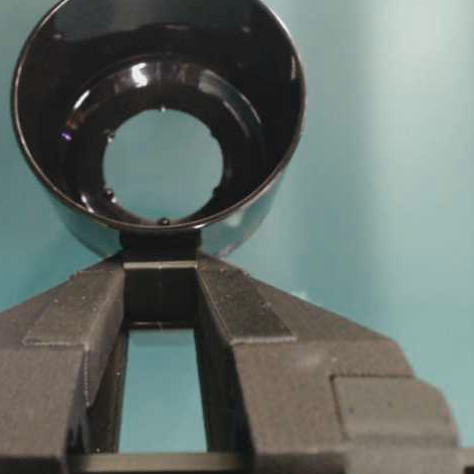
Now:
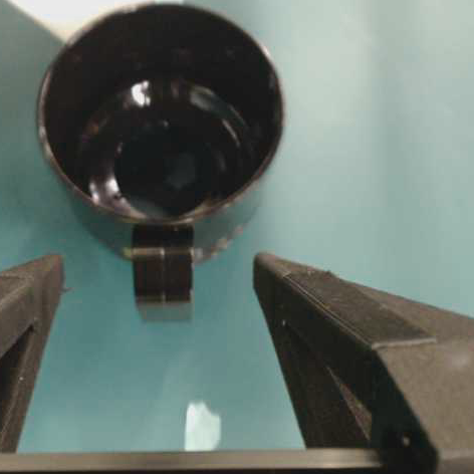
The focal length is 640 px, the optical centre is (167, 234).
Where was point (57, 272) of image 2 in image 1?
moved
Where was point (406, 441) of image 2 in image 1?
on the gripper
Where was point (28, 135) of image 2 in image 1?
hidden
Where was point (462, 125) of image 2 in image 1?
out of view
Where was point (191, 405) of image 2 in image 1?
hidden
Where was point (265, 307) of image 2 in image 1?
on the gripper
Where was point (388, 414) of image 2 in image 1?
on the gripper
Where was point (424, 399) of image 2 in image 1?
on the gripper
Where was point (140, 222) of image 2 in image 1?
moved
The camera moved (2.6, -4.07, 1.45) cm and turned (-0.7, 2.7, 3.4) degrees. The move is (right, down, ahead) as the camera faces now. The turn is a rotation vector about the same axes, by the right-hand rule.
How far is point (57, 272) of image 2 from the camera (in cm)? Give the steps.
Match in image 1: it moved, so can't triangulate
Depth by eye ≈ 16.2 cm
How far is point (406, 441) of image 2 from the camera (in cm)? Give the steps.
Match in image 1: it moves with the camera, so can't triangulate
Depth by eye ≈ 8.6 cm
